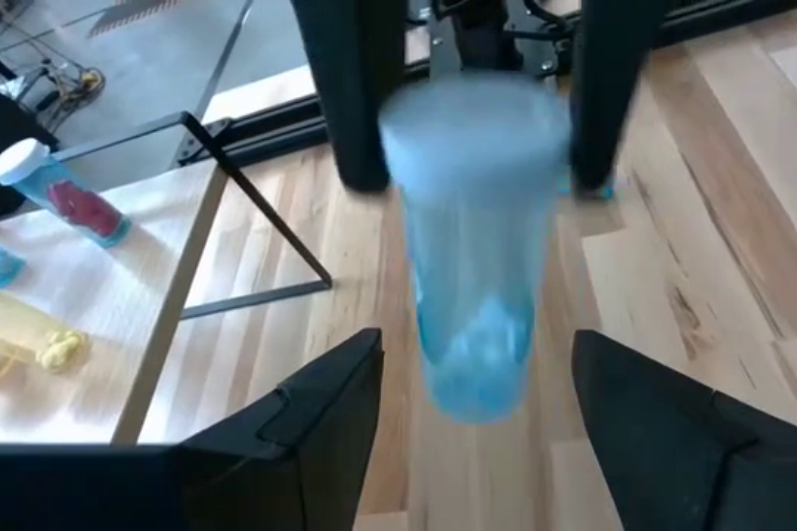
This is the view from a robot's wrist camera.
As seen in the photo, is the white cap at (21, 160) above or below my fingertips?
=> Above
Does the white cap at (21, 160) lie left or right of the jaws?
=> left
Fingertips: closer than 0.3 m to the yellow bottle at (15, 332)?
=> Yep
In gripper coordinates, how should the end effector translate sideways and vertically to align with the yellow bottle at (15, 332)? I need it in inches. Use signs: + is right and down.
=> -8.0, 1.7
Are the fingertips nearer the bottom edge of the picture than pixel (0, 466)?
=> Nope
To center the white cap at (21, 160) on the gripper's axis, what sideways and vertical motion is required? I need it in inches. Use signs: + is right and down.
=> -8.8, -1.0
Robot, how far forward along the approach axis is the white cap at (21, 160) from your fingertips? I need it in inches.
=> 5.7
